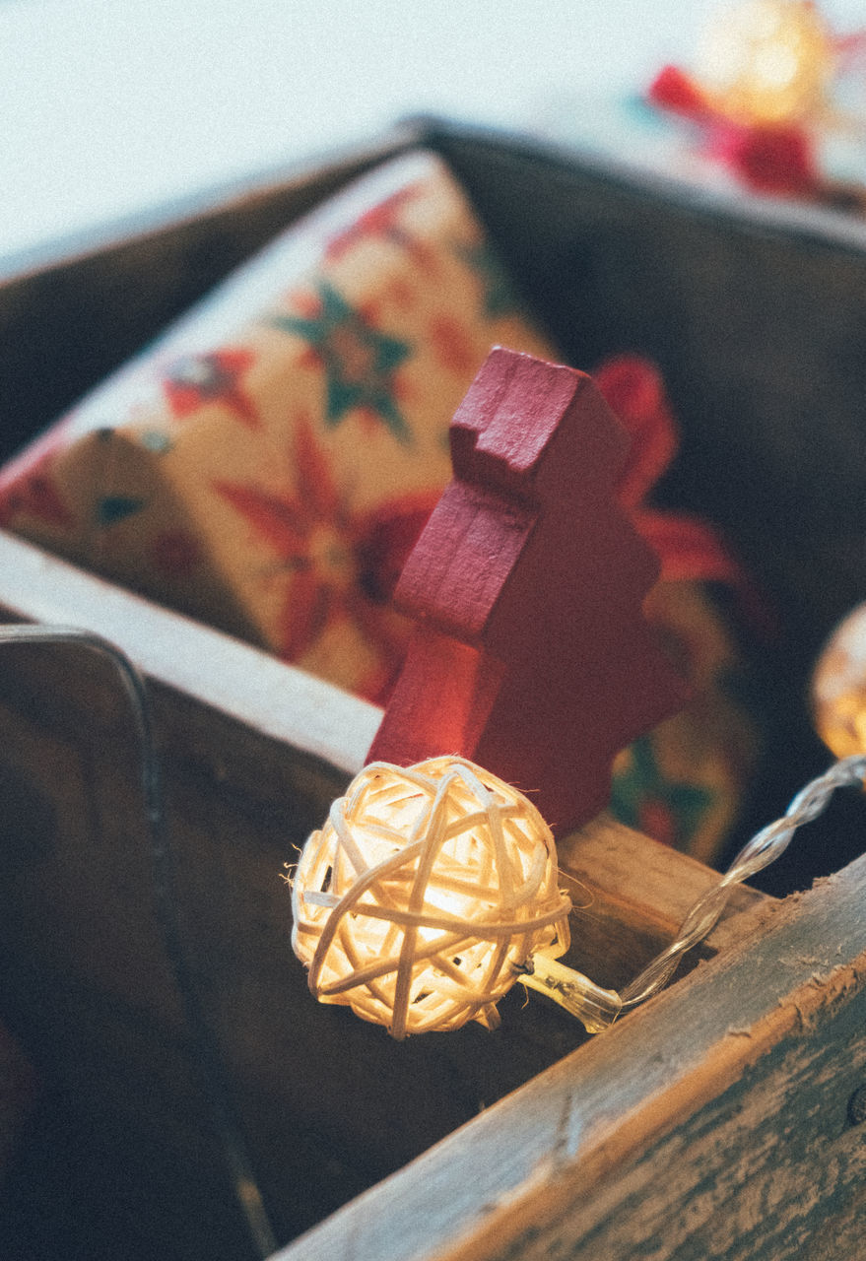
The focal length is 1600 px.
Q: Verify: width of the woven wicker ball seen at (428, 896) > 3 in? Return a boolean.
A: False
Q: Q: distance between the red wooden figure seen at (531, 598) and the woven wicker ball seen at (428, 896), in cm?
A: About 4.3 cm
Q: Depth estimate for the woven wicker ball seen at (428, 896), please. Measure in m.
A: About 0.205 m
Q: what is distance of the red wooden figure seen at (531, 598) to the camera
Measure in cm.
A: About 21.7 cm
